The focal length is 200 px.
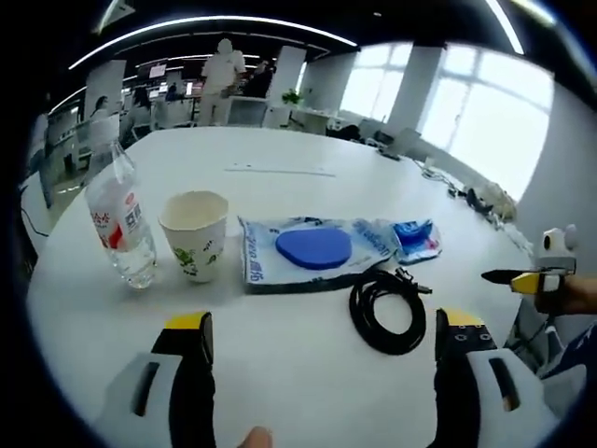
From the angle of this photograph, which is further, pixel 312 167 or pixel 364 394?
pixel 312 167

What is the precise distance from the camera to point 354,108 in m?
3.54

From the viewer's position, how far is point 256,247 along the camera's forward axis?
235 millimetres

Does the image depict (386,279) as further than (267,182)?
No

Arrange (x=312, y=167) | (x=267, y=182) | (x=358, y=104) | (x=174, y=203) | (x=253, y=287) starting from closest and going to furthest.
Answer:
(x=174, y=203) → (x=253, y=287) → (x=267, y=182) → (x=312, y=167) → (x=358, y=104)

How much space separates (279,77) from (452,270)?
19.285ft

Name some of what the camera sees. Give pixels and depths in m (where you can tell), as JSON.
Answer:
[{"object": "large round white table", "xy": [308, 373], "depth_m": 0.144}, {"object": "flat clear plastic packet", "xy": [312, 250]}, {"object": "blue tissue pack", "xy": [415, 237], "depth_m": 0.342}, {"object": "white paper cup", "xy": [195, 235], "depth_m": 0.145}, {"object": "clear plastic water bottle", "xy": [119, 229]}]

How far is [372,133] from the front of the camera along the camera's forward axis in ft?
8.17

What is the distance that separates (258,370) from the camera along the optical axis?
0.14m

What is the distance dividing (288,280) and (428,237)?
30.9 cm

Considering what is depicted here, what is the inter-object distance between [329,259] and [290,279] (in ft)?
0.20

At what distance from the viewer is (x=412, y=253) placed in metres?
0.32

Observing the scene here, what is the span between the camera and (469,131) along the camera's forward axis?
164.2 centimetres

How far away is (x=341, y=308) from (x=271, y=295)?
0.08m

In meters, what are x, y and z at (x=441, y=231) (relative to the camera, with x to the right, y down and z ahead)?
(0.322, 0.004, 0.444)

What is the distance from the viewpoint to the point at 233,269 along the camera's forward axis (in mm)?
216

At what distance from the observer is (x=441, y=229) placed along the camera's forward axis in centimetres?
45.9

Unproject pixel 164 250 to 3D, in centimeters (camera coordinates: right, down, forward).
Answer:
(-20.2, 2.7, 20.1)
